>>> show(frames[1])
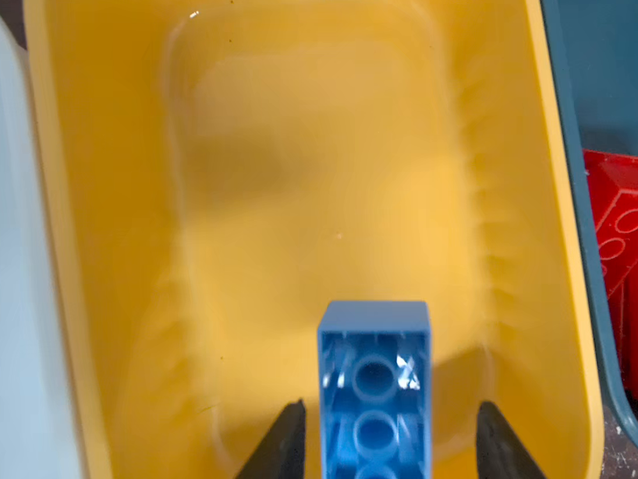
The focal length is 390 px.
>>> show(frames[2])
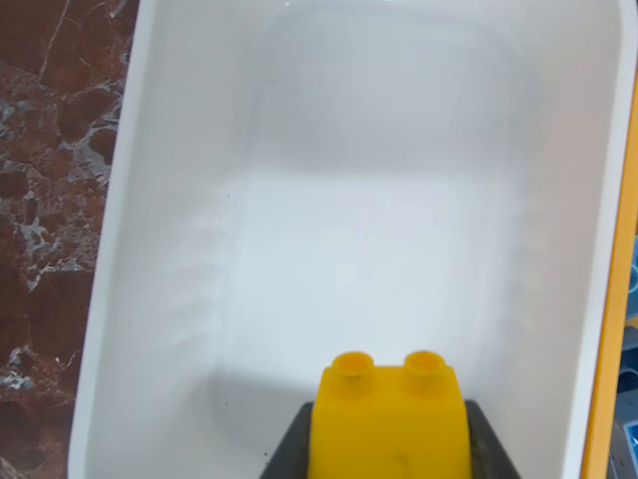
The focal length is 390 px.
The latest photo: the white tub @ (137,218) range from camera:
149 millimeters
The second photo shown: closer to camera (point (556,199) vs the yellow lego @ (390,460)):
the yellow lego @ (390,460)
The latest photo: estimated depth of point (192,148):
167 millimeters
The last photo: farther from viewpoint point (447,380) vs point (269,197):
point (269,197)
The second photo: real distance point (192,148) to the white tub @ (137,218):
35 millimeters
